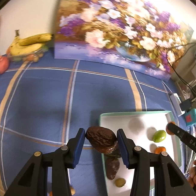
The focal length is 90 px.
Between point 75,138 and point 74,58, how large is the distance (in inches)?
12.44

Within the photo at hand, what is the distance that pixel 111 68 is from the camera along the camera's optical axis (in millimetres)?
345

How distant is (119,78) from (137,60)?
12.6 centimetres

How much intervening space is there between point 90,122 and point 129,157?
0.16 m

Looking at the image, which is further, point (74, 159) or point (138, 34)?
point (138, 34)

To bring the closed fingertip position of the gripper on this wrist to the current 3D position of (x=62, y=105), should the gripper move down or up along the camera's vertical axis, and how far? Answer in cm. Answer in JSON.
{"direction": "up", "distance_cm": 2.8}

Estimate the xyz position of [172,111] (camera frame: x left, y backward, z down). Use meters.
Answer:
(-0.340, -0.317, 0.051)

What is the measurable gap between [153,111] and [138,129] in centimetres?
7.7

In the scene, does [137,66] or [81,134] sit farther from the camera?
[137,66]

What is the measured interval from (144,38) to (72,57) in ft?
0.94

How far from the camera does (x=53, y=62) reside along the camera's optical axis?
30.2 centimetres

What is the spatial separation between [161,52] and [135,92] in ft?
0.79

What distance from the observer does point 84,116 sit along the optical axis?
0.22 meters

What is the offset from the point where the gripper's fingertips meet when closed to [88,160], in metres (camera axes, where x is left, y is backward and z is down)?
(0.023, -0.043, 0.090)

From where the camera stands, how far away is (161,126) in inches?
10.16

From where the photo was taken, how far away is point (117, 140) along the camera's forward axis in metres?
0.11

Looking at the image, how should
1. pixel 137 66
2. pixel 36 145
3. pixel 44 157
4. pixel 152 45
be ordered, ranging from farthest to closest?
pixel 137 66, pixel 152 45, pixel 36 145, pixel 44 157

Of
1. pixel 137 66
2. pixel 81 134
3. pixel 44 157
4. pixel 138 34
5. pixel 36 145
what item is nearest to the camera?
pixel 44 157

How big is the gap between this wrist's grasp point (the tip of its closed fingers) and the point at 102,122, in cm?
9.5

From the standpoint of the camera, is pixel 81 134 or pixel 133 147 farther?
pixel 81 134

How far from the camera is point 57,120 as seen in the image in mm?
201

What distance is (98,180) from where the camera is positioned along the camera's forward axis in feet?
0.48

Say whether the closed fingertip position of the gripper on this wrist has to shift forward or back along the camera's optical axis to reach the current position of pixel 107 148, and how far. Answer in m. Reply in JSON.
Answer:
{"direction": "back", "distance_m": 0.029}

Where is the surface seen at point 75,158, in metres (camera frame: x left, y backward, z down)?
(0.019, -0.063, 0.049)

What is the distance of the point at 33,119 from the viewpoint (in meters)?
0.18

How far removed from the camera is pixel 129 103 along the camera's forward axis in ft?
0.88

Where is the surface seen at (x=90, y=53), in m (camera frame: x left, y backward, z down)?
(0.027, -0.318, -0.168)
